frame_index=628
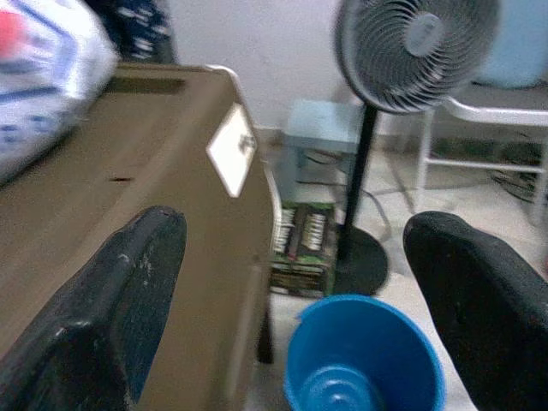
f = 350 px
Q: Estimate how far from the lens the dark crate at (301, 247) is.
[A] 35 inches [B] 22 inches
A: [A] 35 inches
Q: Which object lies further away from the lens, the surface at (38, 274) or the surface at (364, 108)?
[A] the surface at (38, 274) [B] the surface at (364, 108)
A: [B] the surface at (364, 108)
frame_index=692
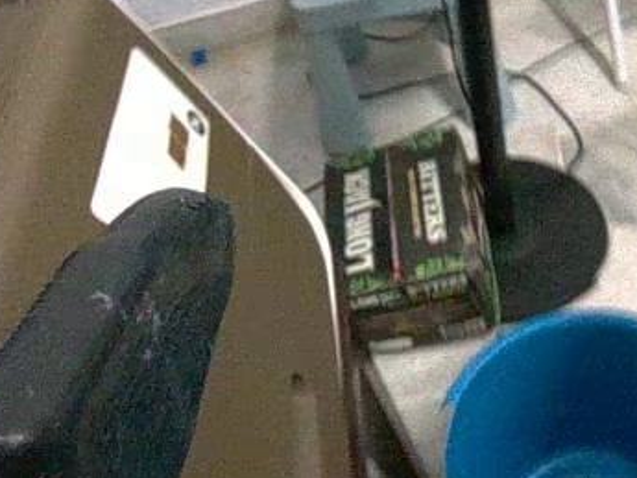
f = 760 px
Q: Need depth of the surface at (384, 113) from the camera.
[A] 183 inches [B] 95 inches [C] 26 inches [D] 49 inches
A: [D] 49 inches
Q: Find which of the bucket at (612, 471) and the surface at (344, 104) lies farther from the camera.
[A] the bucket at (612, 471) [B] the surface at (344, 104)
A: [B] the surface at (344, 104)
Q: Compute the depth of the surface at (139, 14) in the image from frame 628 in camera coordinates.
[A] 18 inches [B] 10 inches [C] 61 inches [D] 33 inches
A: [D] 33 inches
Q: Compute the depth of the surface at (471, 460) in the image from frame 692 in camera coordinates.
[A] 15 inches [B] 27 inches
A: [B] 27 inches
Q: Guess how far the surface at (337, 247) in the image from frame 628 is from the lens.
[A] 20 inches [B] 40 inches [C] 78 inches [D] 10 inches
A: [B] 40 inches
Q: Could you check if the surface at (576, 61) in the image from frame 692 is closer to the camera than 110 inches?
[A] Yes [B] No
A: [A] Yes
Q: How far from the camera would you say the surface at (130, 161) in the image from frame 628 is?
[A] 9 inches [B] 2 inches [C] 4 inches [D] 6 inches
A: [A] 9 inches
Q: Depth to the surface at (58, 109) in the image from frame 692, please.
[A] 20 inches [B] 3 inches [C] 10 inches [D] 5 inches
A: [C] 10 inches
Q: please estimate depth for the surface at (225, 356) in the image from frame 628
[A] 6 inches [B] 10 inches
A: [B] 10 inches
